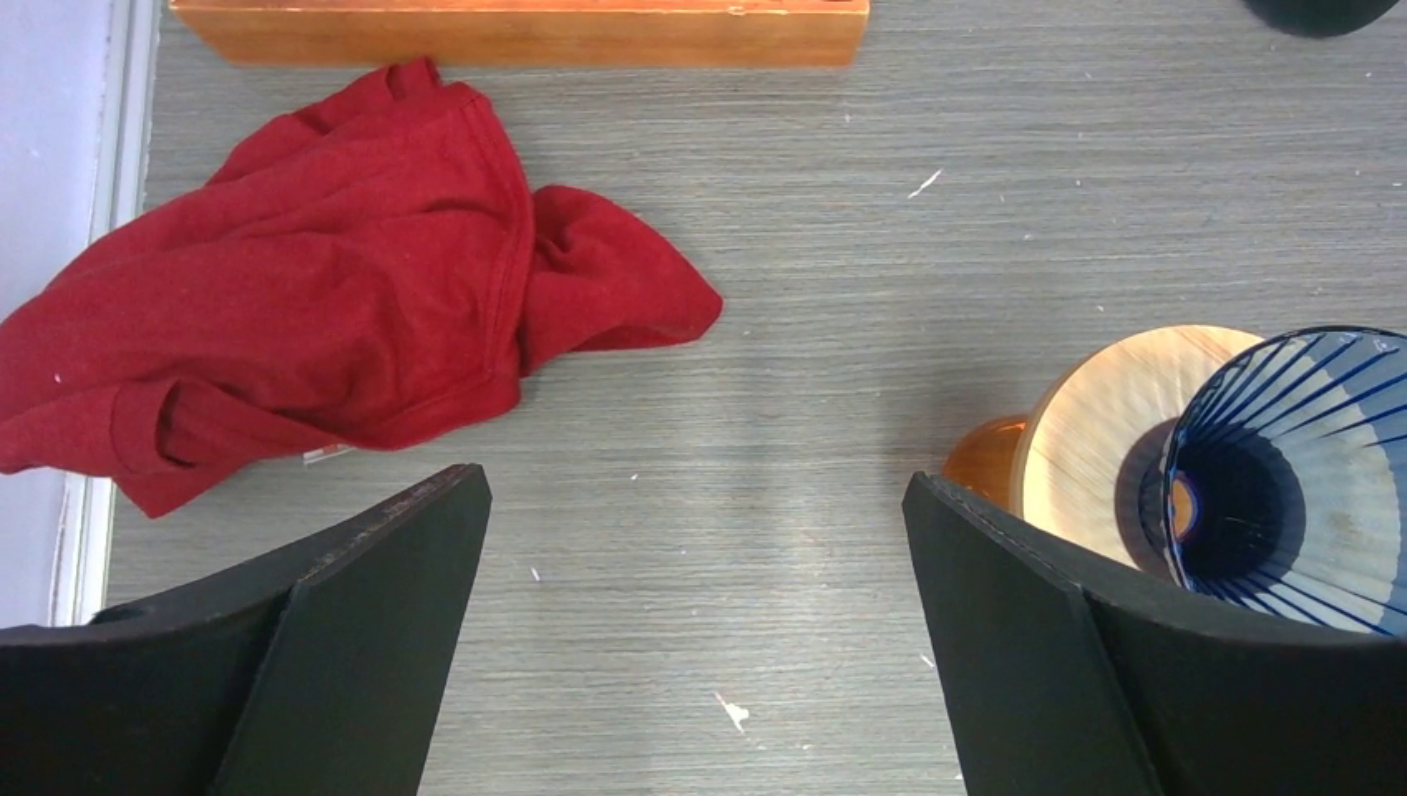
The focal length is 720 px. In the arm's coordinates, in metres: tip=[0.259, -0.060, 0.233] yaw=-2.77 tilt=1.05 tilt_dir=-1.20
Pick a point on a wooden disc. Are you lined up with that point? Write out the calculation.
Wooden disc: at (1115, 402)
Spot straight below the gripper: (694, 514)
Error right in the picture ≈ 0.136 m
Error up in the picture ≈ 0.032 m
Picture right, in the arm's axes = (cos(yaw), sin(yaw)) = (cos(-2.77), sin(-2.77)) = (-0.932, -0.363)
Picture up, in the arm's axes = (-sin(yaw), cos(yaw)) = (0.363, -0.932)
Move = error right · picture right + error up · picture up = 0.136 · (-0.932, -0.363) + 0.032 · (0.363, -0.932) = (-0.115, -0.079) m
New position = tip + move = (0.259, -0.060) + (-0.115, -0.079) = (0.144, -0.139) m
Distance to move = √((-0.115)² + (-0.079)²) = 0.140 m
Lined up (within 0.02 m)? 0.140 ≥ 0.02, so no
